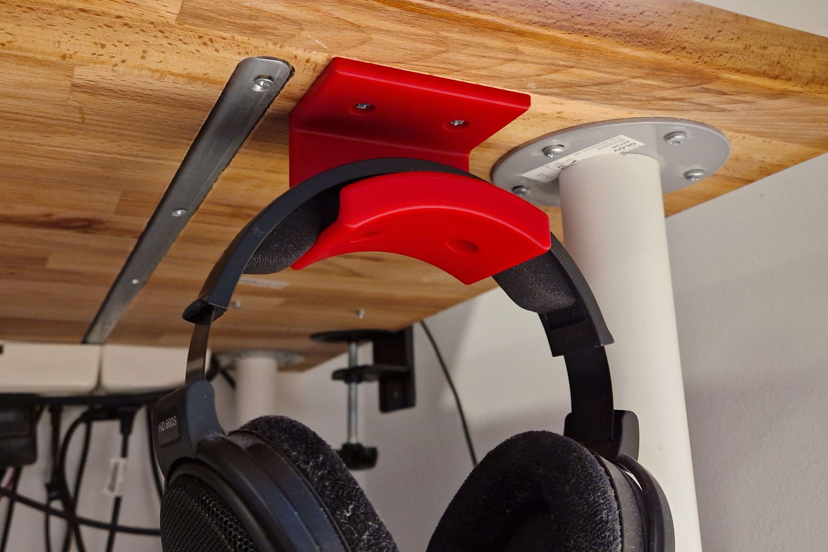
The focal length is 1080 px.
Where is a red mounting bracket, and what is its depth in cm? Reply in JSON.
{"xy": [436, 224], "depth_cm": 44.7}
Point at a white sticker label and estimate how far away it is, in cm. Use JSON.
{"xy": [581, 156], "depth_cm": 51.3}
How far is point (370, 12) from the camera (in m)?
0.399
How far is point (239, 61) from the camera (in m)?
0.421
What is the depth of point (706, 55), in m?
0.436
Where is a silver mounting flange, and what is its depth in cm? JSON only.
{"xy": [611, 137], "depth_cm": 49.5}
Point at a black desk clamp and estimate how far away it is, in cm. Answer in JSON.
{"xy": [378, 372], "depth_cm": 97.0}
